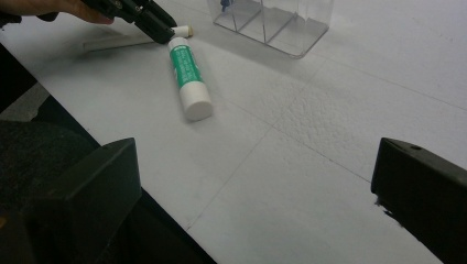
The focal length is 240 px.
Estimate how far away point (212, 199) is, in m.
0.186
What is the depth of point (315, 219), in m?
0.165
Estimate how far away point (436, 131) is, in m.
0.179
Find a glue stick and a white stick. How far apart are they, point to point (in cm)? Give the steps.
Glue stick: at (195, 97), depth ≈ 20.7 cm
White stick: at (117, 41), depth ≈ 30.0 cm
Difference in the image plane ≈ 14.1 cm
Depth difference = 30.0 - 20.7 = 9.3 cm
Straight-line distance = sqrt(difference in the image plane^2 + depth difference^2) = sqrt(14.1^2 + 9.3^2) = 16.9 cm
